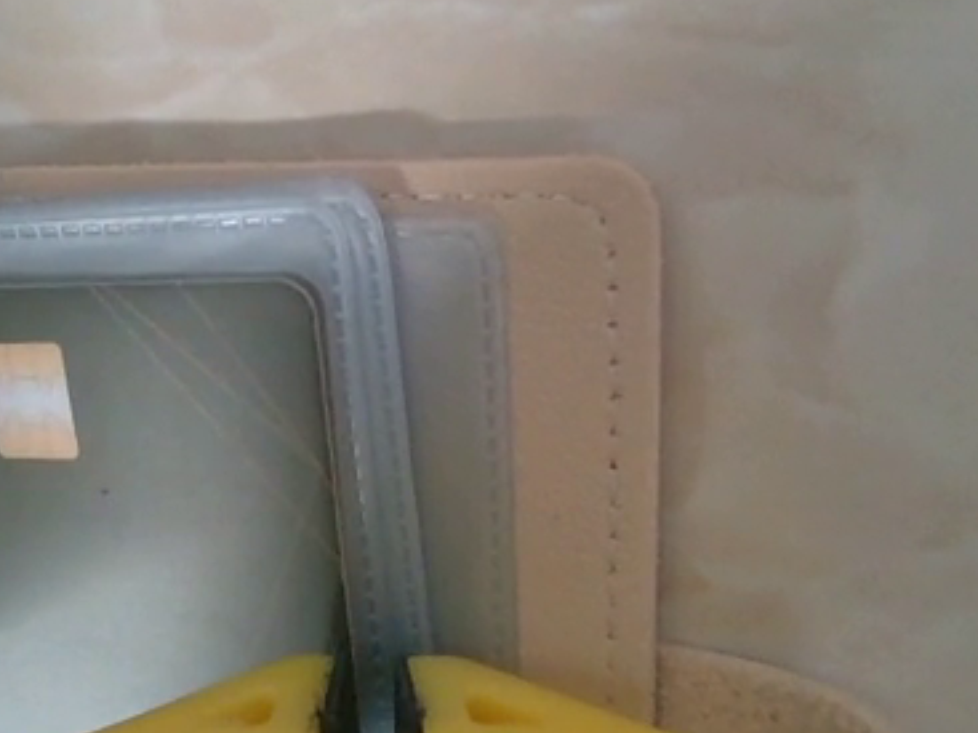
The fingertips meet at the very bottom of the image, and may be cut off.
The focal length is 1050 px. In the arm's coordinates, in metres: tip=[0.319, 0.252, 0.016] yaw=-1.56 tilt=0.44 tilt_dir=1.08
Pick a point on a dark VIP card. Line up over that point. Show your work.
Dark VIP card: pixel (75, 478)
Where the gripper would land: (381, 696)
Gap right in the image ≈ -0.030 m
Gap up in the image ≈ 0.017 m
Image right, in the arm's axes = (cos(yaw), sin(yaw)) = (cos(-1.56), sin(-1.56)) = (0.011, -1.000)
Image up, in the arm's axes = (-sin(yaw), cos(yaw)) = (1.000, 0.011)
Move = gap right × image right + gap up × image up = -0.030 × (0.011, -1.000) + 0.017 × (1.000, 0.011) = (0.017, 0.030) m
New position = tip + move = (0.319, 0.252) + (0.017, 0.030) = (0.336, 0.282) m
Distance to move = √(0.017² + 0.030²) = 0.034 m
Lined up before moving (within 0.02 m)? 0.034 ≥ 0.02, so no
